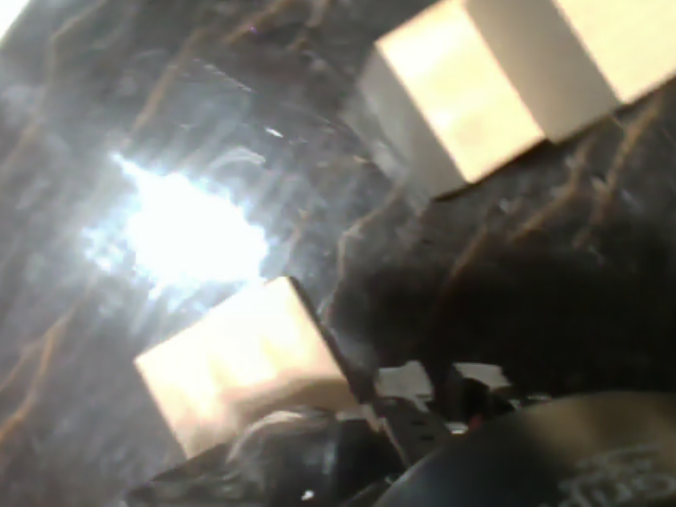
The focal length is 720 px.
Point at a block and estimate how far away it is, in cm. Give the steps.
Pixel: (246, 365)
Edge pixels: (166, 420), (321, 337)
Size in pixels = sqrt((321 - 166)^2 + (420 - 337)^2) = 176 px
Actual size ≈ 5.8 cm
Depth = focal length * actual size / size in pixels = 720 * 5.8 / 176 = 23.7 cm
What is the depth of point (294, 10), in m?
0.31
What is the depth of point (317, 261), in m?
0.30
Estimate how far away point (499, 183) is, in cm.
31.3
